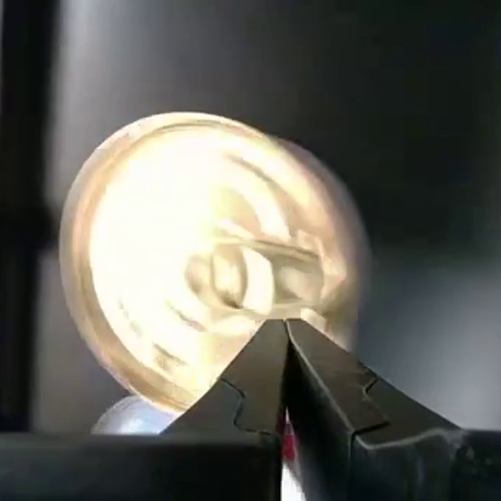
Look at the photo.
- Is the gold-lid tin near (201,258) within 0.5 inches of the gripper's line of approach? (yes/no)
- no
